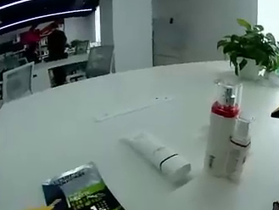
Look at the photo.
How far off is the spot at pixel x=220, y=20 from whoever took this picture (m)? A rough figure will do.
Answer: 2.35 m
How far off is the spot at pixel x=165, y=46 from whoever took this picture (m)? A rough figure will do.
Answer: 3.57 m
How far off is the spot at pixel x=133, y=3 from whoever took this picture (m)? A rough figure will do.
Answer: 2.64 m
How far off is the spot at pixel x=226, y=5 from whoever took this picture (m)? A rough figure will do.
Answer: 2.20 m
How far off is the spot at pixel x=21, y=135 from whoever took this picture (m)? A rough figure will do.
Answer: 0.47 m
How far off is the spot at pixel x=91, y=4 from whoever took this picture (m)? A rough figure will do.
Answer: 4.83 m
